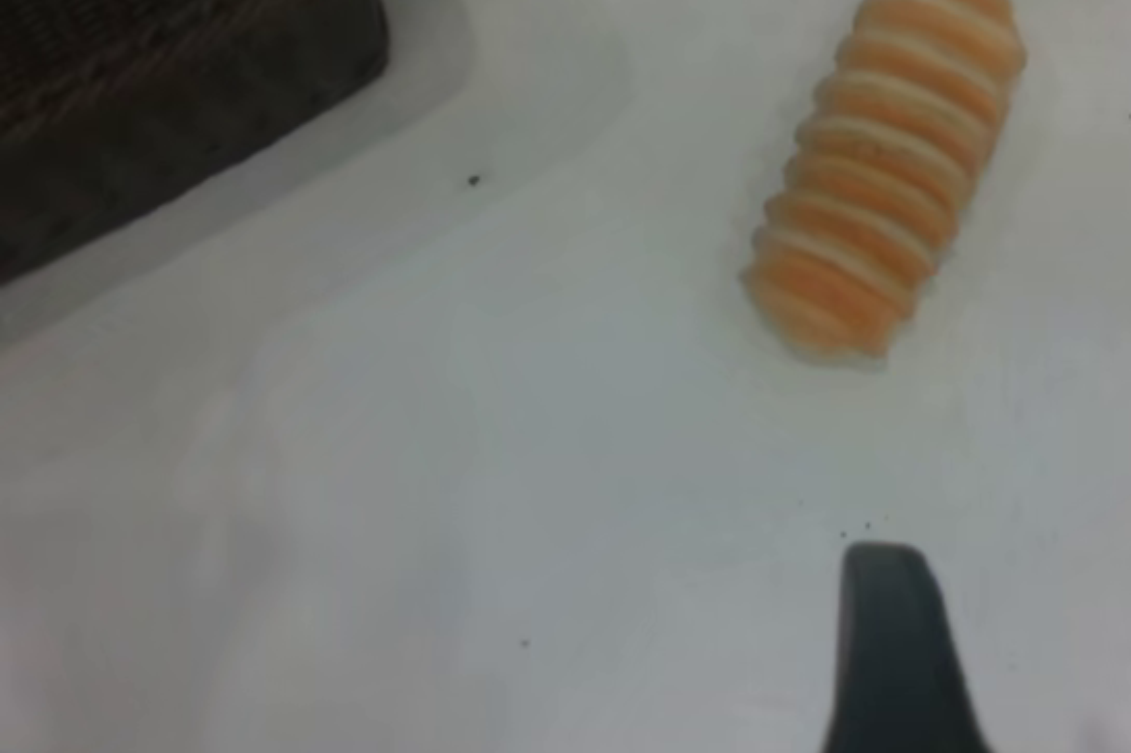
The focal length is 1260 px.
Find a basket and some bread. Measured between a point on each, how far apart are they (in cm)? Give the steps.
Basket: pixel (191, 7), depth ≈ 40.0 cm
Bread: pixel (897, 142), depth ≈ 42.4 cm
Difference across the image ≈ 23.0 cm
Depth difference = 42.4 - 40.0 = 2.4 cm
Distance = sqrt(difference across the image^2 + depth difference^2) = sqrt(23.0^2 + 2.4^2) = 23.1 cm
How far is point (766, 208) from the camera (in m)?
0.435
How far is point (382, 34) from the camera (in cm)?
48.7
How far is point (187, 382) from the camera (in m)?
0.473
